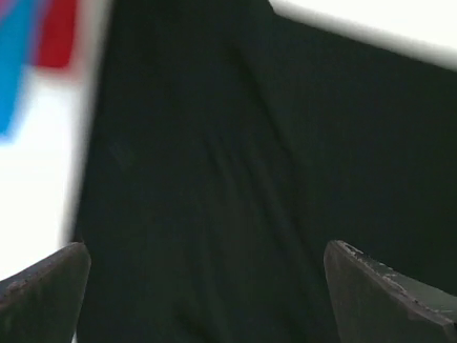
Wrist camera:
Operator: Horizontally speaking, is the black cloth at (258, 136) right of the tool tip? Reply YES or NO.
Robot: YES
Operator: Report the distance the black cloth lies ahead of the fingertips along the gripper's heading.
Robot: approximately 15.4 centimetres
